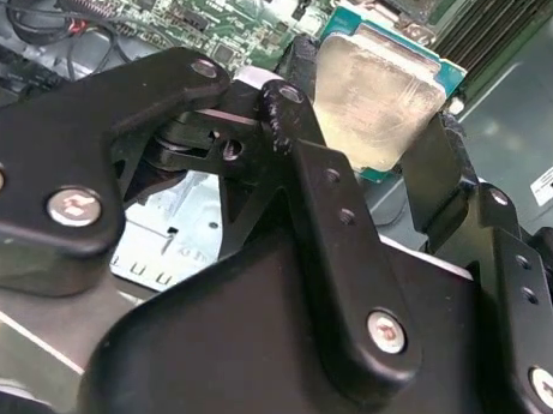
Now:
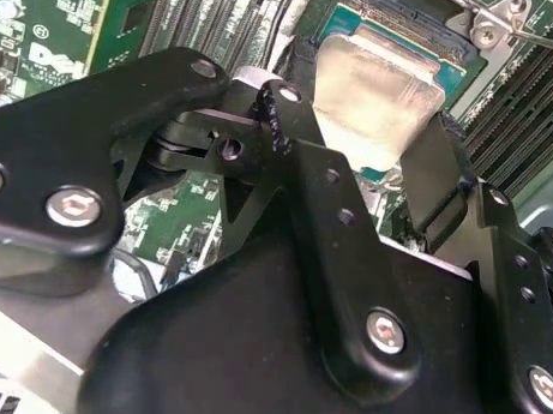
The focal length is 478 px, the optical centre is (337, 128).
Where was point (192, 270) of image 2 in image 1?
hidden
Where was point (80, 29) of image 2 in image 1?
out of view
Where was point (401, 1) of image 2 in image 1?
out of view
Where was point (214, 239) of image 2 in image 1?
hidden
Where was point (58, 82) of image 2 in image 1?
out of view
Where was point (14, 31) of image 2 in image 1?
out of view
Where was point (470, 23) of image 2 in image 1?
out of view
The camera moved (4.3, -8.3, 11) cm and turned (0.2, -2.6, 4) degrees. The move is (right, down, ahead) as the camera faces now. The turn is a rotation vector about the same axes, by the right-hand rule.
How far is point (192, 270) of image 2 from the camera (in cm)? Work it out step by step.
Same point in image 1: hidden, so can't triangulate
Depth ≈ 23.9 cm
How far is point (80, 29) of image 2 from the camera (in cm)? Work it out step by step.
Same point in image 1: out of view, so can't triangulate
Depth ≈ 16.4 cm
